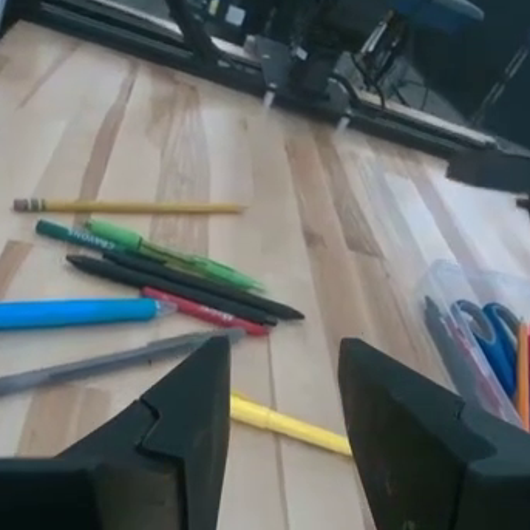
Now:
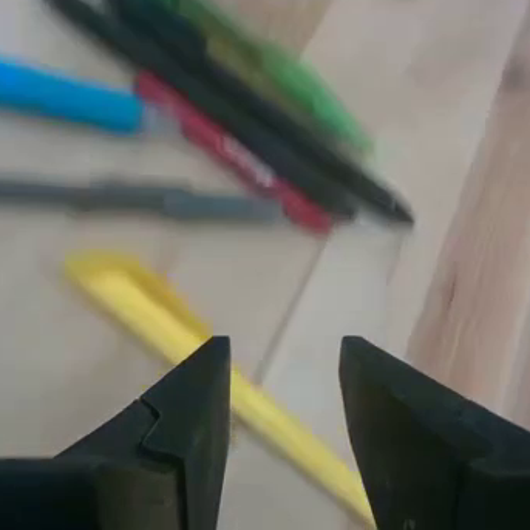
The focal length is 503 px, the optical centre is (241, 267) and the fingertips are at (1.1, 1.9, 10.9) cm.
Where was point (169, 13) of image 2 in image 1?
[139, 255]
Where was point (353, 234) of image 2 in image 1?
[279, 332]
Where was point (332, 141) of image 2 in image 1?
[246, 291]
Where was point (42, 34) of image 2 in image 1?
[81, 285]
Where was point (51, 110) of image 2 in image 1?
[114, 318]
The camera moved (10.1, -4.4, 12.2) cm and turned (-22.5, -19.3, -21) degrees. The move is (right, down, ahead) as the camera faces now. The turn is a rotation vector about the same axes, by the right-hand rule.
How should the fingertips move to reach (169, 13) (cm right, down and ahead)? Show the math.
In image 1: (139, 255)
Lens distortion: small
With the camera's turn undone = (139, 255) rotated by (22.5, 19.3, 21) degrees = (358, 40)
Disparity in x = 358 - 169 = 189 px
Pixels from centre = 358 - 241 = 117 px
Depth = (focal length * move right - pixels from centre * move ahead) / disparity = (503 * 10.1 - 117 * 12.2) / 189 = (5080.3 - 1427.4) / 189 = 3652.9 / 189 = 19.3 cm
Right of the camera = (x - centre x) * depth / focal length = (169 - 241) * 19.3 / 503 = -2.8 cm
Down from the camera = (y - centre y) * depth / focal length = (13 - 267) * 19.3 / 503 = -9.7 cm
From the fingertips = (right, down, depth) - fingertips = (-2.8, -9.7, 19.3) - (1.1, 1.9, 10.9) = (-3.9, -11.6, 8.4) cm
Between the fingers? no
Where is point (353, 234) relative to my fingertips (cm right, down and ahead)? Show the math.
In image 1: (279, 332)
Lens distortion: small
With the camera's turn undone = (279, 332) rotated by (22.5, 19.3, 21) degrees = (471, 175)
Disparity in x = 471 - 353 = 118 px
Pixels from centre = 471 - 241 = 230 px
Depth = (focal length * move right - pixels from centre * move ahead) / disparity = (503 * 10.1 - 230 * 12.2) / 118 = (5080.3 - 2806) / 118 = 2274.3 / 118 = 19.3 cm
Right of the camera = (x - centre x) * depth / focal length = (353 - 241) * 19.3 / 503 = 4.3 cm
Down from the camera = (y - centre y) * depth / focal length = (234 - 267) * 19.3 / 503 = -1.3 cm
From the fingertips = (right, down, depth) - fingertips = (4.3, -1.3, 19.3) - (1.1, 1.9, 10.9) = (3.2, -3.2, 8.4) cm
Between the fingers? no
